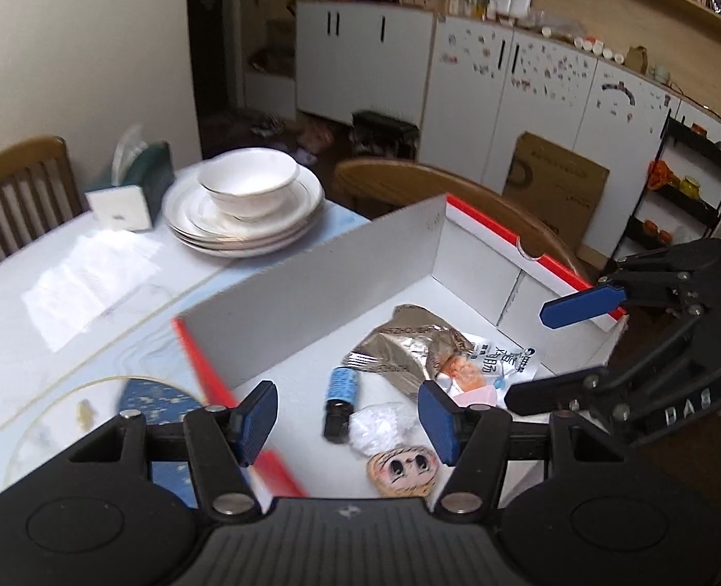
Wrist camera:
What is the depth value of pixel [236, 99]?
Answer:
110.3 in
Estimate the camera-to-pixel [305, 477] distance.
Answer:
10.6 in
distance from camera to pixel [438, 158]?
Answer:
80.0 in
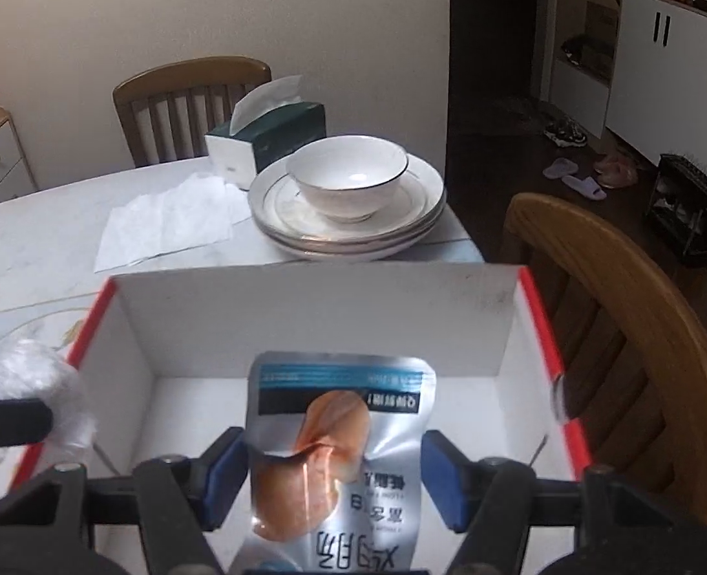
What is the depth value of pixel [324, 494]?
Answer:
5.0 in
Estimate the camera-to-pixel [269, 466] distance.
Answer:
5.2 in
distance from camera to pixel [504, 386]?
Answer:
13.2 in
